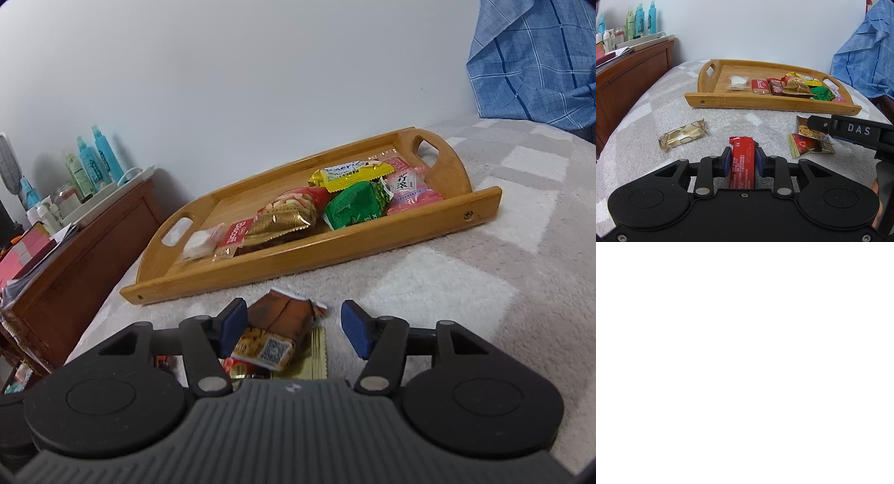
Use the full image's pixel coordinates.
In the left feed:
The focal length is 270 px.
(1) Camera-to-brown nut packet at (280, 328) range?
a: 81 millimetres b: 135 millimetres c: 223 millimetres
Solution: b: 135 millimetres
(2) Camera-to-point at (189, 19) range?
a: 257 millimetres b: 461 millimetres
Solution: b: 461 millimetres
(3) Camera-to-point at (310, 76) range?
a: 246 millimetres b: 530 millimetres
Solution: b: 530 millimetres
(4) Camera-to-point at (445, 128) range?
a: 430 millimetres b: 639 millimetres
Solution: a: 430 millimetres
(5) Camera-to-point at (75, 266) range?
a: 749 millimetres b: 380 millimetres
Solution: b: 380 millimetres
